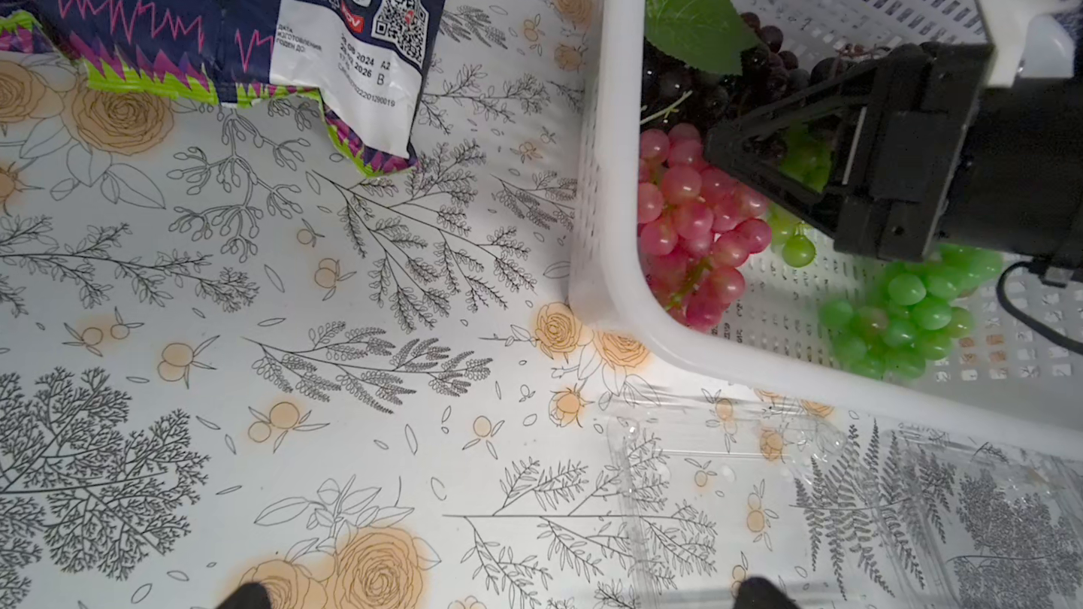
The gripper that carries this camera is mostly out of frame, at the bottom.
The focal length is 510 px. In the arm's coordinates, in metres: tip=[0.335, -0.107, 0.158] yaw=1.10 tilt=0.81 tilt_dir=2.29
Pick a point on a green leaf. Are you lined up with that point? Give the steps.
Green leaf: at (697, 27)
Going straight down, the gripper lands at: (377, 522)
Offset right in the image ≈ 0.140 m
Offset up in the image ≈ 0.232 m
Image right, in the arm's axes = (cos(yaw), sin(yaw)) = (cos(1.10), sin(1.10)) = (0.454, 0.891)
Image up, in the arm's axes = (-sin(yaw), cos(yaw)) = (-0.891, 0.454)
Move = offset right × image right + offset up × image up = 0.140 × (0.454, 0.891) + 0.232 × (-0.891, 0.454) = (-0.143, 0.230) m
New position = tip + move = (0.335, -0.107) + (-0.143, 0.230) = (0.192, 0.123) m
Length of the move = √((-0.143)² + 0.230²) = 0.271 m
Lined up (within 0.02 m)? 0.271 ≥ 0.02, so no
